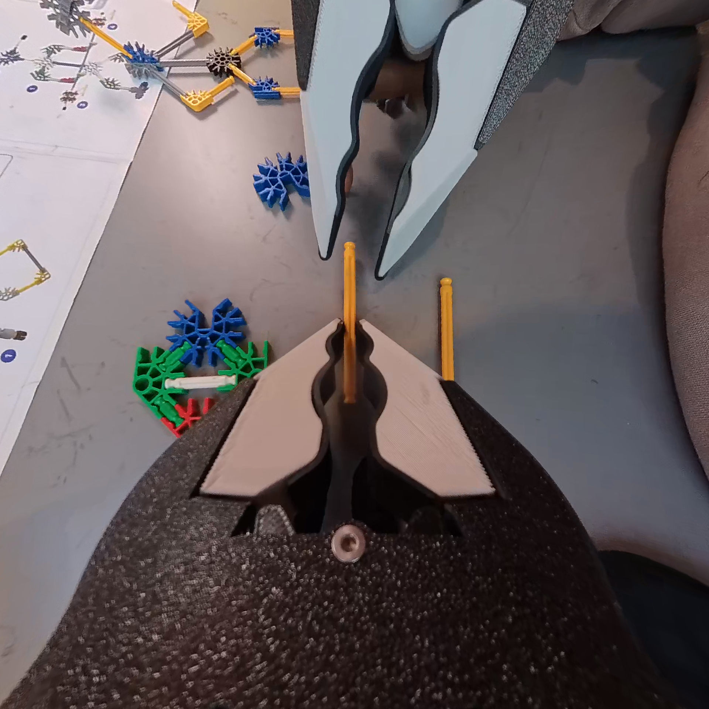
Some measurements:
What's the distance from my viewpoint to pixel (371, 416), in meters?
0.144m
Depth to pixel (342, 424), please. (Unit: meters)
0.143m
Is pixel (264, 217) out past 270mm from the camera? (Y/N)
N
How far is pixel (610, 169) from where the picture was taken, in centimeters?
18.9cm
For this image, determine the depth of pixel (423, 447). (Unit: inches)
2.9in
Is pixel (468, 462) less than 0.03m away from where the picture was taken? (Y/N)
N
